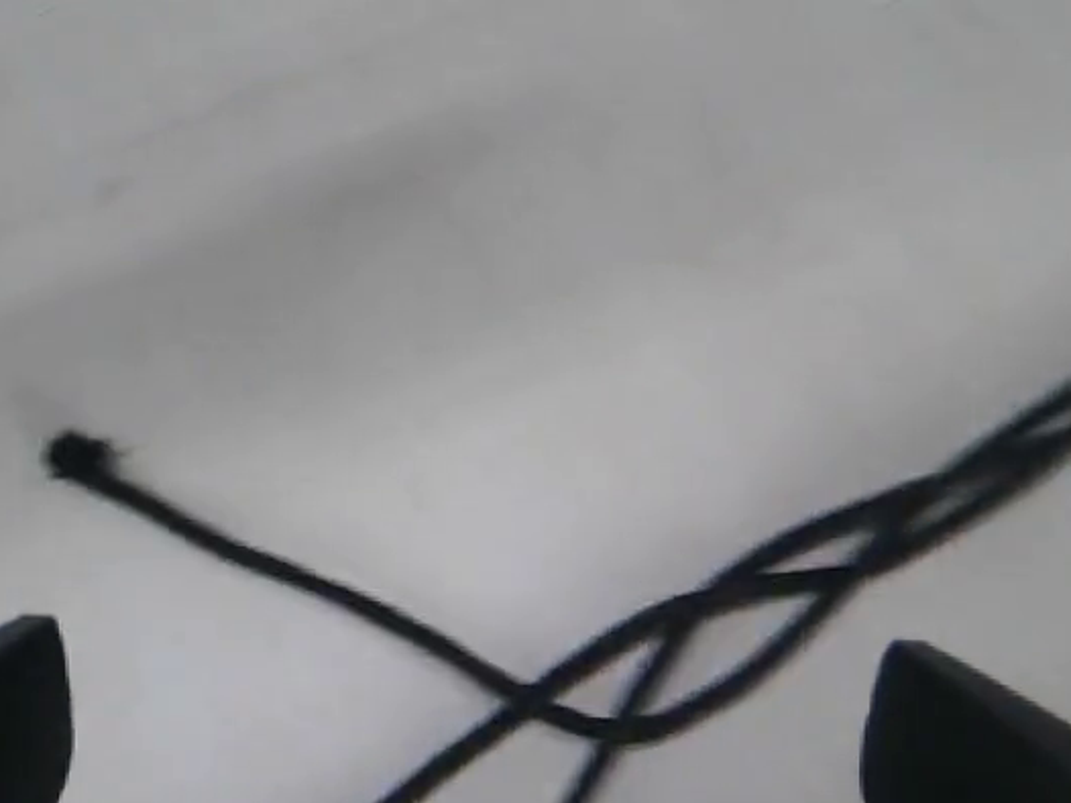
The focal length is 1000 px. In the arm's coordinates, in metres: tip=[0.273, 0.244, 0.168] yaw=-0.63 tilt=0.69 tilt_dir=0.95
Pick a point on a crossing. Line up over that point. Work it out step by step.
Crossing: at (609, 718)
Going straight down, the gripper lands at: (441, 768)
Offset right in the picture: about 0.049 m
Offset up in the picture: about 0.015 m
Picture right, in the arm's axes = (cos(yaw), sin(yaw)) = (cos(-0.63), sin(-0.63)) = (0.808, -0.589)
Picture up, in the arm's axes = (-sin(yaw), cos(yaw)) = (0.589, 0.808)
Move = offset right * picture right + offset up * picture up = 0.049 * (0.808, -0.589) + 0.015 * (0.589, 0.808) = (0.048, -0.017) m
Goal = tip + move = (0.273, 0.244) + (0.048, -0.017) = (0.321, 0.227) m
Length of the move = sqrt(0.048^2 + (-0.017)^2) = 0.051 m
Already lined up (within 0.02 m)? 0.051 >= 0.02, so no
